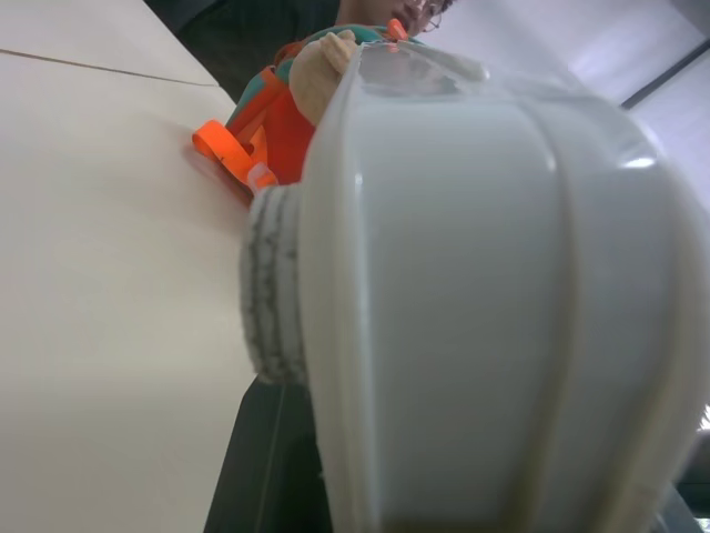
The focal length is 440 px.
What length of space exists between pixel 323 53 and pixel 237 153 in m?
0.129

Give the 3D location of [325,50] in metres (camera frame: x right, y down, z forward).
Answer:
(-0.025, -0.187, 0.371)

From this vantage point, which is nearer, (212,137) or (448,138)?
(448,138)

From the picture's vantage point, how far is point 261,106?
1.452ft

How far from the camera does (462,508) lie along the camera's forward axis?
53 millimetres

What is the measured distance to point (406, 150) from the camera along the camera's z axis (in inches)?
2.18

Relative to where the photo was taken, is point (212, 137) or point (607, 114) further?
point (212, 137)

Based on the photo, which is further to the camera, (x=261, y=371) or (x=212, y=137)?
(x=212, y=137)

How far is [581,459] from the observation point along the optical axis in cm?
5.4

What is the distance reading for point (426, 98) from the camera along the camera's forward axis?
6.2cm

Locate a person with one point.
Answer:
(416, 12)

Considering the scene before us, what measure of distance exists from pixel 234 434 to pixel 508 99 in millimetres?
62

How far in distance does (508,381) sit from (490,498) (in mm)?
15

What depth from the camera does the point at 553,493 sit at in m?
0.054

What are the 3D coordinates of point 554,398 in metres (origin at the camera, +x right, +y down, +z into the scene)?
(0.024, 0.016, 0.052)

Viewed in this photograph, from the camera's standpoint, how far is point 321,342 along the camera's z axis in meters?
0.051

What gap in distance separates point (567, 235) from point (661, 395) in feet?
0.074

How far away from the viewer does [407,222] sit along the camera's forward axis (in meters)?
0.052
